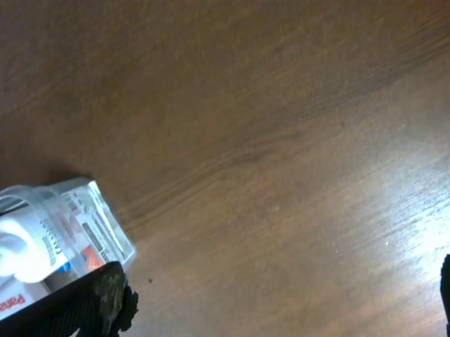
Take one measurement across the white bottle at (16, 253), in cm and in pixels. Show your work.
Actual size ≈ 6.0 cm
Edge pixels: (9, 212), (21, 281)
Size in pixels = sqrt((21 - 9)^2 + (281 - 212)^2) = 70 px
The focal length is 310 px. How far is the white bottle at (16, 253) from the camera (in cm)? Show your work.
Depth = focal length * actual size / size in pixels = 310 * 6.0 / 70 = 26.6 cm
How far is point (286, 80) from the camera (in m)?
0.319
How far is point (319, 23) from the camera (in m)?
0.309
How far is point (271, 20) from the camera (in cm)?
30.8
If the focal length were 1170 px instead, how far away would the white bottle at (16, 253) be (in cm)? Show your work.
Depth = focal length * actual size / size in pixels = 1170 * 6.0 / 70 = 100.3 cm
